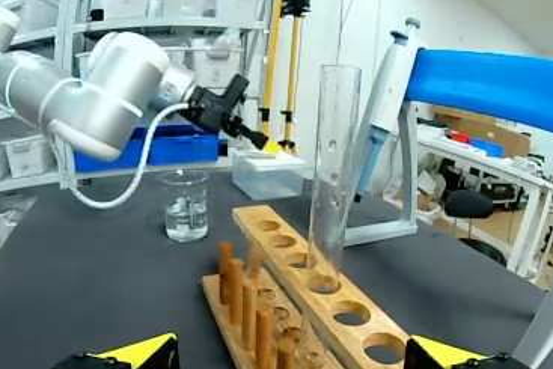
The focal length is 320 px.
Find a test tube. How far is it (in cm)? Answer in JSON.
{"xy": [339, 94], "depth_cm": 14.4}
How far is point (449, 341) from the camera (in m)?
0.261
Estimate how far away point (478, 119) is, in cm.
291.0
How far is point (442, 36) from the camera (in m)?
2.788
